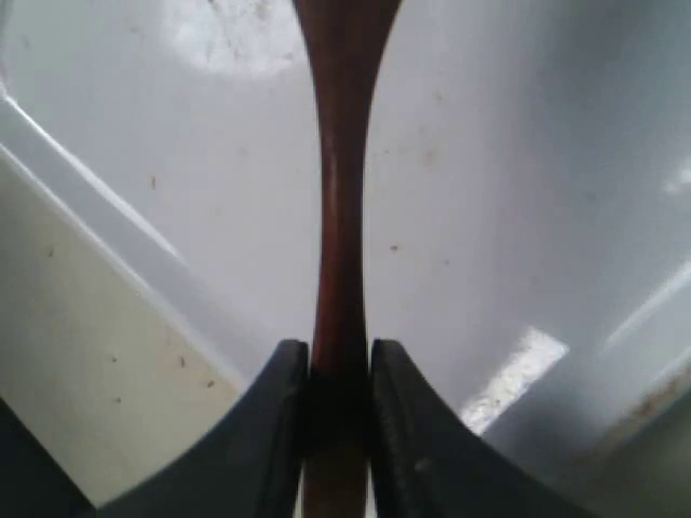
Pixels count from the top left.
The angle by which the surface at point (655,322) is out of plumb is 87°.
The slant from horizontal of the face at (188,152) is 0°.
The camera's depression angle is 59°.
